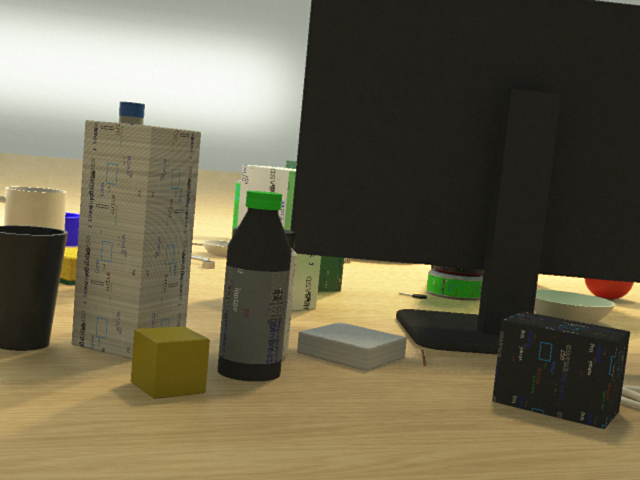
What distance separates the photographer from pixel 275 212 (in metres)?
0.665

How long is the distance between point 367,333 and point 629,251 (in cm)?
34.6

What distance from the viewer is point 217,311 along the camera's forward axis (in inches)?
36.34

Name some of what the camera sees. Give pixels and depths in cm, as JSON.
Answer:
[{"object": "cup", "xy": [29, 284], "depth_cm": 67.6}, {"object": "box", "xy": [561, 368], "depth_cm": 63.7}]

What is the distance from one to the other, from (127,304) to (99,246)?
0.058 m

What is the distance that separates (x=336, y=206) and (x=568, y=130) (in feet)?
0.901

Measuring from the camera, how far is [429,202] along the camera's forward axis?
897 mm

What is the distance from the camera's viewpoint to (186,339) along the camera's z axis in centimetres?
60.4

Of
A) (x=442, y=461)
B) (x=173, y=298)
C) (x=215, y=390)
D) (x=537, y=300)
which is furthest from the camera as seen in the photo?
(x=537, y=300)

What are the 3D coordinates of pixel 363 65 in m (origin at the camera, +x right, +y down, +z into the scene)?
(0.048, -0.191, 0.875)

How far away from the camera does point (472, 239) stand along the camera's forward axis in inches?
35.64

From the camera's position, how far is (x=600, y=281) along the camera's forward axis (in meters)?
1.278

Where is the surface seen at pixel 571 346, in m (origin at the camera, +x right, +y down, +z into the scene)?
(0.199, 0.084, 0.632)

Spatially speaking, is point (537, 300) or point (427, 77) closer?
point (427, 77)

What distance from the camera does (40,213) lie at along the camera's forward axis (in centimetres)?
117.4

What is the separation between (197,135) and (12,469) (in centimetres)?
36.4

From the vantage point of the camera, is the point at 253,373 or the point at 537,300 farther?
the point at 537,300

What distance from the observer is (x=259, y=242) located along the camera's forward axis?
25.64 inches
